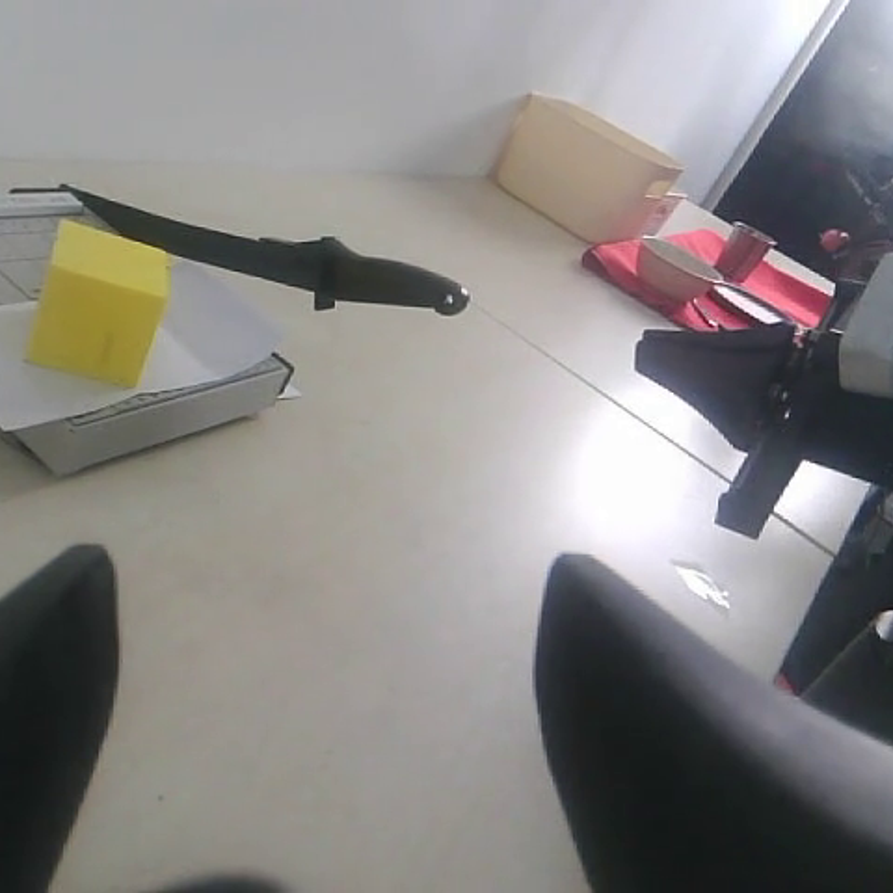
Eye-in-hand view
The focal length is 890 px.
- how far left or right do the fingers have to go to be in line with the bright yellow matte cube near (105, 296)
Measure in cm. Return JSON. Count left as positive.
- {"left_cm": 11.3}
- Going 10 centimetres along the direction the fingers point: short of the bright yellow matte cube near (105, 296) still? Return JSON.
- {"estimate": true}
